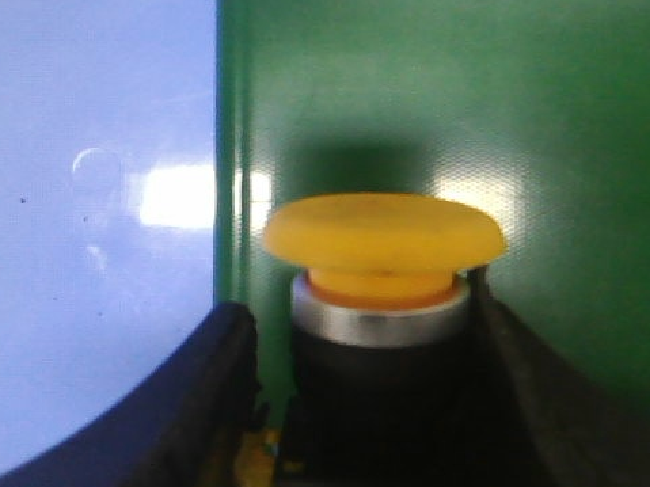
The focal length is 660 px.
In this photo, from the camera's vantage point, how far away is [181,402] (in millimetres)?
91

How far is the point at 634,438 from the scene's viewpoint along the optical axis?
7.9 cm

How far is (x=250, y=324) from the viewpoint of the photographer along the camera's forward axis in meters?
0.123

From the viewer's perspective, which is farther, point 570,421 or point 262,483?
point 262,483

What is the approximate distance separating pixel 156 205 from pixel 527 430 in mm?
167

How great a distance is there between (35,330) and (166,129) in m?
0.080

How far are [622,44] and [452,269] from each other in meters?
0.077

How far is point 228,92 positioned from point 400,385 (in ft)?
0.275

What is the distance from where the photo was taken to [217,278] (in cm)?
16.5

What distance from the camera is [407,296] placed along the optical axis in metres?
0.113

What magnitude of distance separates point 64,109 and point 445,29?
0.139 metres

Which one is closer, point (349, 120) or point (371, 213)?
point (371, 213)

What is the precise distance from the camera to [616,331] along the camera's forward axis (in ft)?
0.505

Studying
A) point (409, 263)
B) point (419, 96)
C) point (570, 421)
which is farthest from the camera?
point (419, 96)

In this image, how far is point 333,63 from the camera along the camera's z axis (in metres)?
0.155

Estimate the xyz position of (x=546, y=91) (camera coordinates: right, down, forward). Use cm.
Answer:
(5.2, -3.5, 15.2)

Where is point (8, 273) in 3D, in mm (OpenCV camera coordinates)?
(-106, 10, 233)

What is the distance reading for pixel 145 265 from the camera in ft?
0.750

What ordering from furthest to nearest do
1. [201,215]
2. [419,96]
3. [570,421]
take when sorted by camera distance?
1. [201,215]
2. [419,96]
3. [570,421]

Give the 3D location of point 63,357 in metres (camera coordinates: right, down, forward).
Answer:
(-0.087, 0.038, 0.232)

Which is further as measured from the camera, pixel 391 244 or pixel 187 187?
pixel 187 187

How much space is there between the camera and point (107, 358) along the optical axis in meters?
0.231

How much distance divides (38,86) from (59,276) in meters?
0.065
